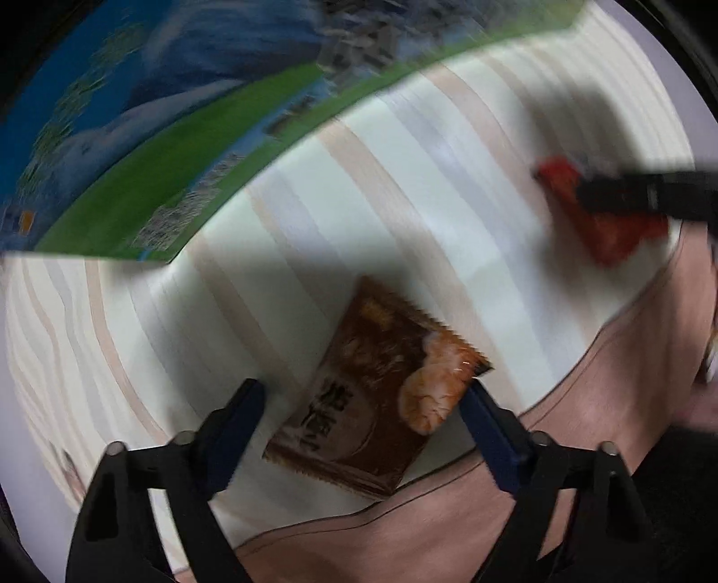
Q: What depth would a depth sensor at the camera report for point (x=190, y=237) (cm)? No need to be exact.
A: 10cm.
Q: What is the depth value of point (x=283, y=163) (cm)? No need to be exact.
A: 10cm.
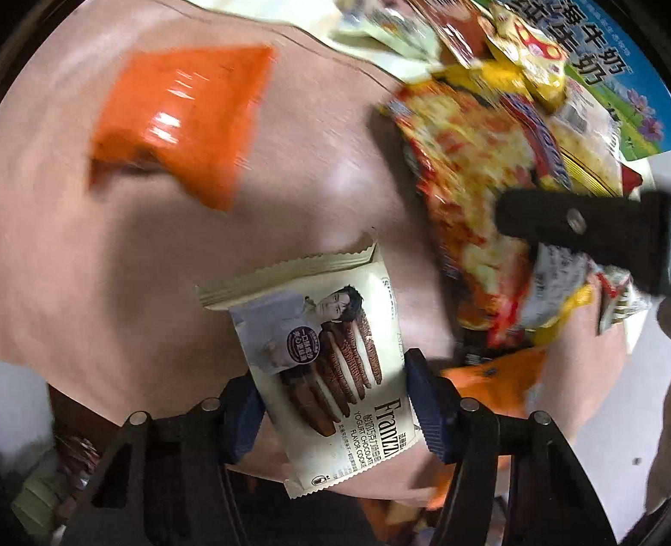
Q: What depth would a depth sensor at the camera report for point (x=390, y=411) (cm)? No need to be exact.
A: 9cm.
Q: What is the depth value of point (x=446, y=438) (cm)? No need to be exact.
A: 6cm.
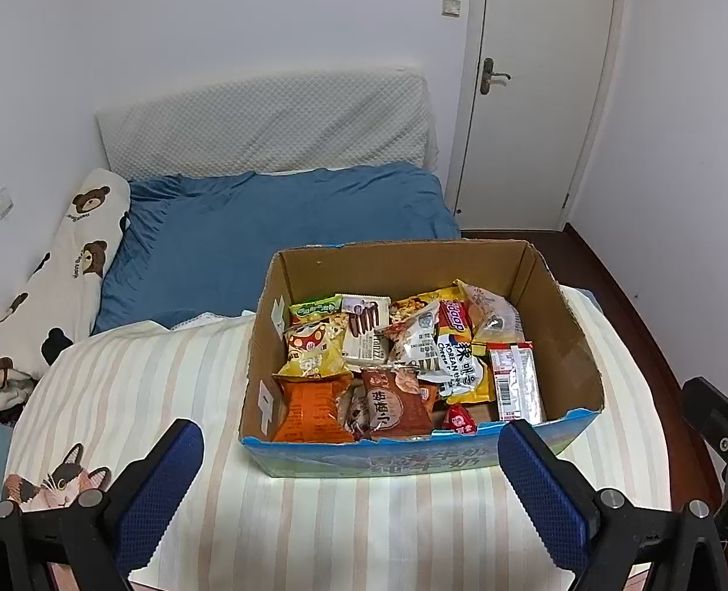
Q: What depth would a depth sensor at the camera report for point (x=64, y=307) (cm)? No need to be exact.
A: 76cm.
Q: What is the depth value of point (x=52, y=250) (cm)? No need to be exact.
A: 85cm.
